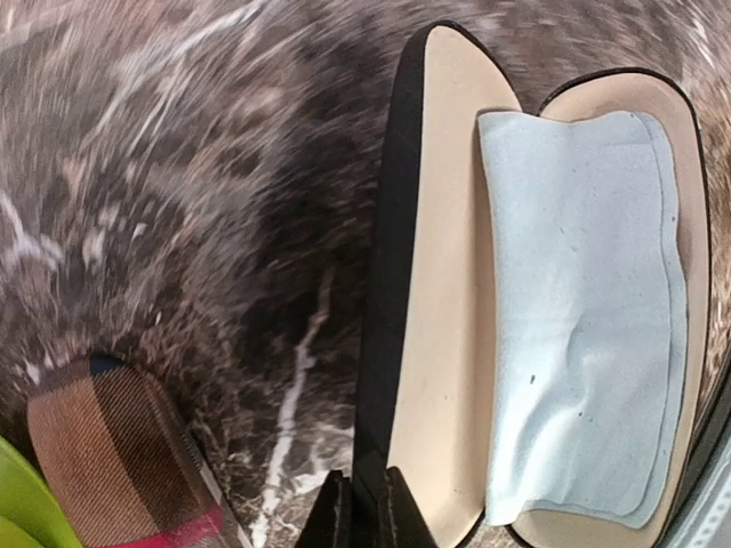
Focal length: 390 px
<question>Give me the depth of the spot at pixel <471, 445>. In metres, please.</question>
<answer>0.106</answer>
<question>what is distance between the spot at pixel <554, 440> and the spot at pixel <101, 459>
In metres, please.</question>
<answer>0.148</answer>
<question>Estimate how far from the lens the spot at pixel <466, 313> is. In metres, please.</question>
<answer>0.105</answer>
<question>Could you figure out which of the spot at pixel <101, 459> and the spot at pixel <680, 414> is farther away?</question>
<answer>spot at pixel <101, 459></answer>
